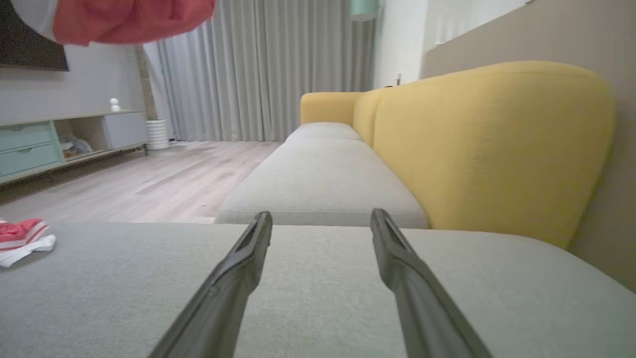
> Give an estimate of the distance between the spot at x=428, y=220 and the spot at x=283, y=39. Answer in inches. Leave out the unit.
139.3
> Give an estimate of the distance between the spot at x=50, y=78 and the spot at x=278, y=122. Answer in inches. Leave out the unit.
95.4
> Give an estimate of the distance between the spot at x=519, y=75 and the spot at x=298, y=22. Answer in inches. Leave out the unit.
139.2
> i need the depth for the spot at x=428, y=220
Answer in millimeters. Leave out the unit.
652
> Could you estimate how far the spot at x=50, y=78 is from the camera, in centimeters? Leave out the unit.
198.6
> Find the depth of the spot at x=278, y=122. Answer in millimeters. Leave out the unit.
3684
